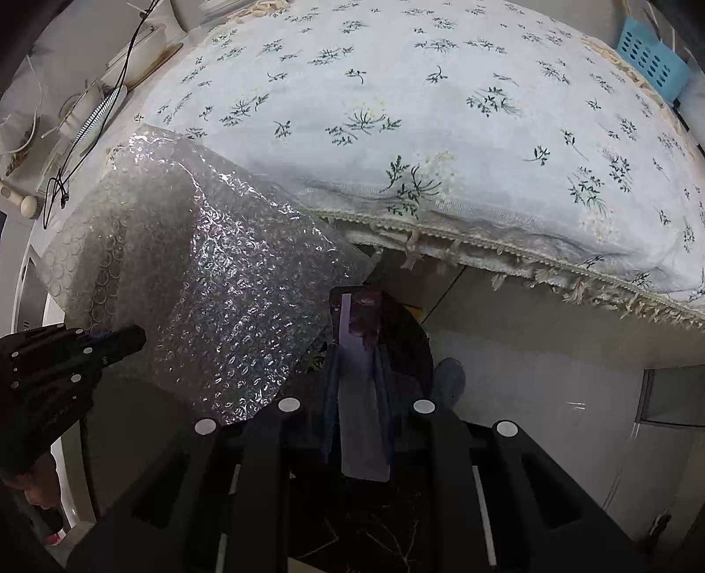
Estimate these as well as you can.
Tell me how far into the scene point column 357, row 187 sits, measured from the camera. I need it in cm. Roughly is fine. roughly 16 cm
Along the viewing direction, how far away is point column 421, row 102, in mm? roughly 157 mm
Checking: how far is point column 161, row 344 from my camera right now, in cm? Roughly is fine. roughly 14 cm
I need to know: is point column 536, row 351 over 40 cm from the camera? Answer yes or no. yes
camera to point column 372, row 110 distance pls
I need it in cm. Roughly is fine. roughly 16 cm
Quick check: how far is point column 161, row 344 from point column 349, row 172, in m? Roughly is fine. roughly 0.16 m
